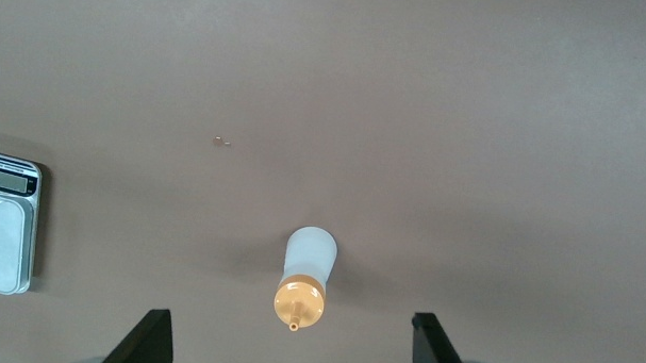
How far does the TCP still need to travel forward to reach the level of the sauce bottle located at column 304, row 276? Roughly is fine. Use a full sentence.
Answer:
Along where the gripper points, the separation between its tips and the sauce bottle located at column 304, row 276 is 28 cm.
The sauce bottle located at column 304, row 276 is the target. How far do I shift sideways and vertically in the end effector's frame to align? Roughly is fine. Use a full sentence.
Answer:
To center the sauce bottle located at column 304, row 276 on the tool axis, the gripper moves 1 cm to the left and 9 cm down.
